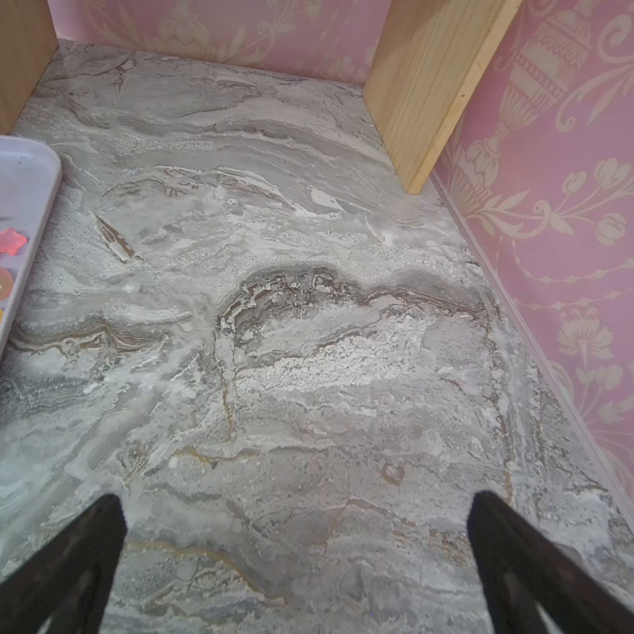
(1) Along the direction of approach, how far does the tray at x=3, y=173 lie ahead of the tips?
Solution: 9in along the approach axis.
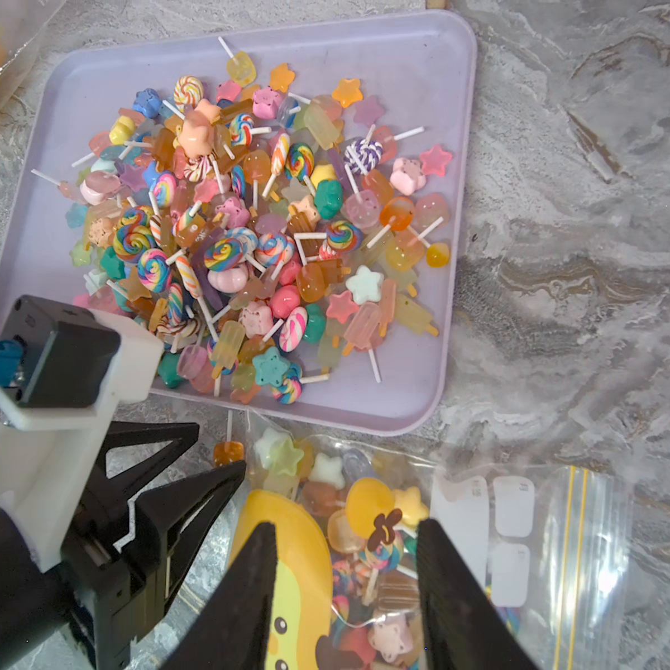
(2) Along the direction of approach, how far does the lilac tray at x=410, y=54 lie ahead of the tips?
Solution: 10in along the approach axis.
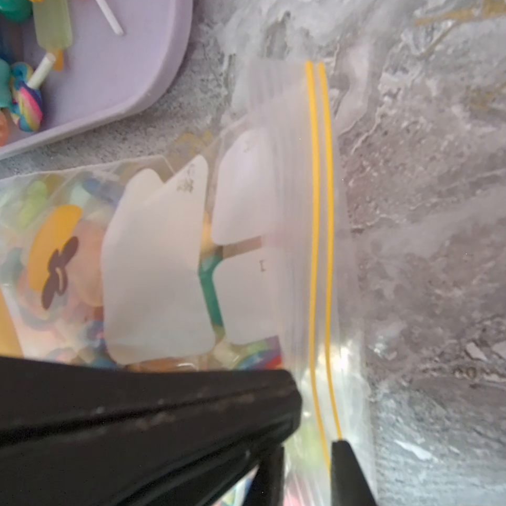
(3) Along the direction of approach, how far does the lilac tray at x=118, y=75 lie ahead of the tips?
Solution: 4in along the approach axis.
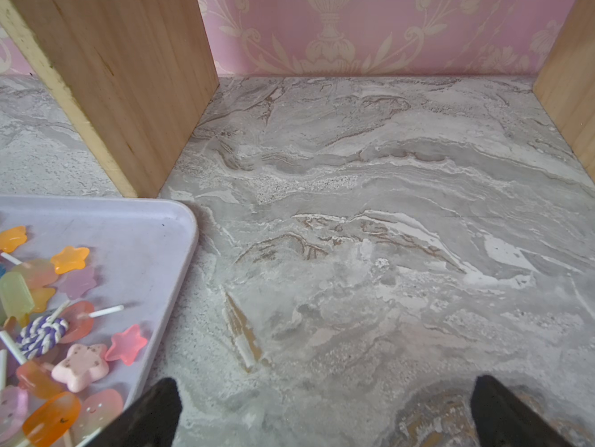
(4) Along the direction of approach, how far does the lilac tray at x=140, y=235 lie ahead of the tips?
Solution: 5in along the approach axis.
